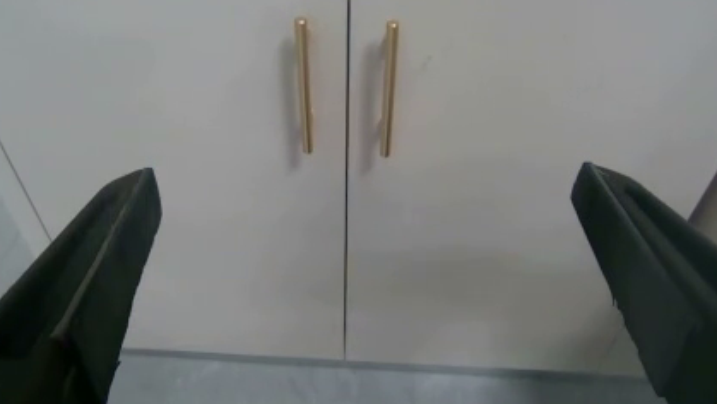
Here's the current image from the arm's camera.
which one closer to camera, the surface at 592,151 or the surface at 399,353? the surface at 592,151
need distance the surface at 183,199 to the surface at 592,151 approx. 46.5 centimetres
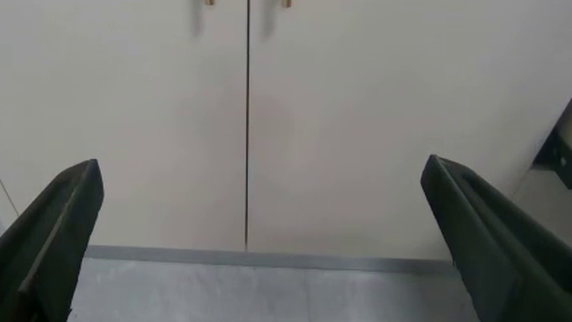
which one closer to camera, the surface at 225,159 or the surface at 486,17? the surface at 486,17
need distance the surface at 225,159 to the surface at 486,17 approx. 36.5 centimetres
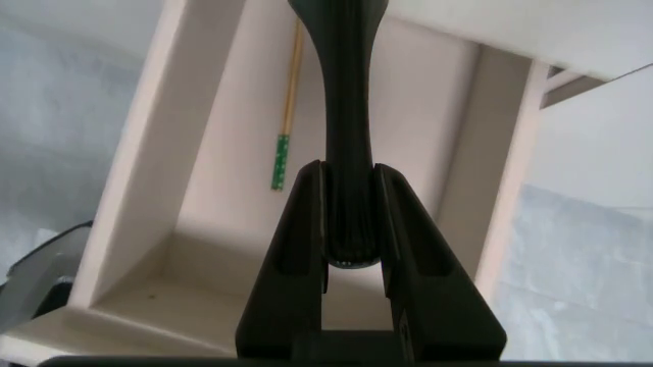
which one closer to camera, the surface at 478,97 or the surface at 507,95? the surface at 507,95
need distance the surface at 507,95 to the surface at 478,97 approx. 8.0 centimetres
